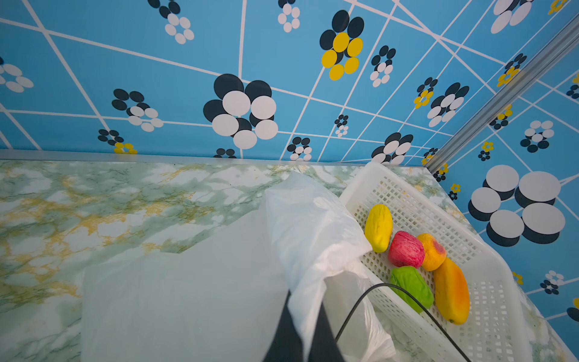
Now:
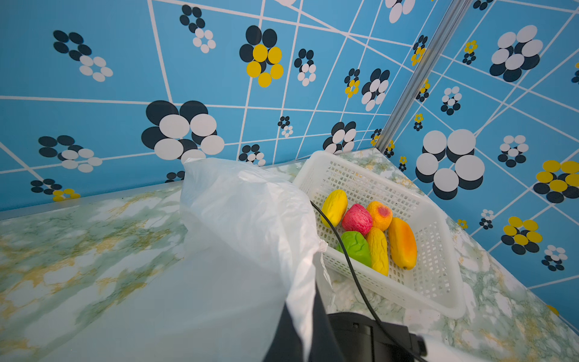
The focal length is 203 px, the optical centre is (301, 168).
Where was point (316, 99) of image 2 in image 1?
[381, 103]
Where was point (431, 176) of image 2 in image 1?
[488, 214]
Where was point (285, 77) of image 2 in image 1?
[357, 74]
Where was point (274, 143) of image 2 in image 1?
[325, 141]
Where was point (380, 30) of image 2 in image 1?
[475, 40]
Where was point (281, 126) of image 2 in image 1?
[337, 124]
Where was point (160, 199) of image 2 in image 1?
[208, 174]
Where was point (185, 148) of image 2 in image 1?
[240, 128]
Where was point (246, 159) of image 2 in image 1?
[293, 151]
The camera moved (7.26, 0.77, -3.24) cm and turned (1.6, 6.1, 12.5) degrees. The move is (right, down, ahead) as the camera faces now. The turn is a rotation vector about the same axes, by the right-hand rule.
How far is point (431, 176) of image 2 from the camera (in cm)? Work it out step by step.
In image 1: (488, 214)
Lens distortion: small
Corrected for the turn = (488, 214) rotated by (-1.6, -6.1, -12.5) degrees = (458, 180)
Parallax in x = 458 − 431 = 27 px
Pixels from centre = 458 − 301 = 157 px
Depth = (focal length × move right − pixels from centre × move ahead) ÷ parallax = (203 × 7.26 − 157 × (-3.24)) ÷ 27 = (1473.78 − (-508.68)) ÷ 27 = 1982.46 ÷ 27 = 73.4 cm
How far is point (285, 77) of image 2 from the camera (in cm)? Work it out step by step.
In image 1: (357, 74)
Lens distortion: small, but non-square pixels can throw off triangulation
Depth by eye ≈ 49.4 cm
